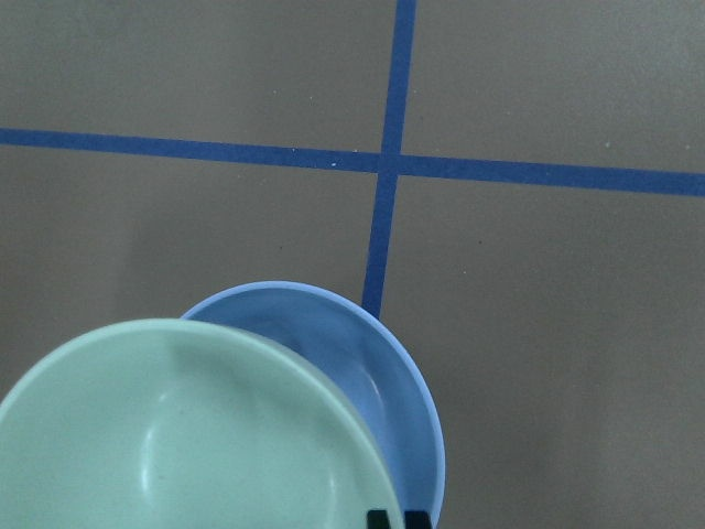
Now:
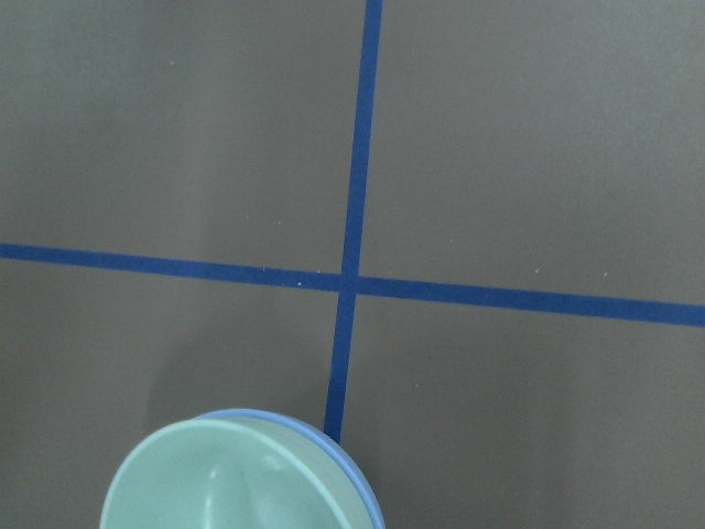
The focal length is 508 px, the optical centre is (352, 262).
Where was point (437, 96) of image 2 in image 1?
out of view
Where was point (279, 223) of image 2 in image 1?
[311, 97]
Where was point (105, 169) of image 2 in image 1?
[114, 42]
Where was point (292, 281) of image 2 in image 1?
[325, 162]
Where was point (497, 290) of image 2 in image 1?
[560, 167]
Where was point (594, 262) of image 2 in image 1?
[674, 133]
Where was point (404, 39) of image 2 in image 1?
out of view
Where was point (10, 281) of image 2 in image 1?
[13, 169]
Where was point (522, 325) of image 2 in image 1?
[588, 205]
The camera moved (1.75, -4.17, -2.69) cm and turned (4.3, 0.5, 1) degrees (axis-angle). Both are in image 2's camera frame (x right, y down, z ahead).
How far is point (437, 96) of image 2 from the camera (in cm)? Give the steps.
Same point in image 1: out of view, so can't triangulate
Estimated depth: about 27.9 cm
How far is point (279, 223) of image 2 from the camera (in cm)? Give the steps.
Same point in image 1: (311, 97)
Lens distortion: small
With the camera's turn undone = (311, 97) rotated by (-4.3, -0.5, -1) degrees = (305, 139)
Parallax in y = 139 - 223 = -84 px
Pixels from centre = 139 - 262 = -123 px
Depth = (focal length * move down - pixels from centre * move ahead) / parallax = (508 * (-4.17) - (-123) * (-2.69)) / (-84) = (-2118.36 - 330.87) / (-84) = -2449.23 / (-84) = 29.2 cm
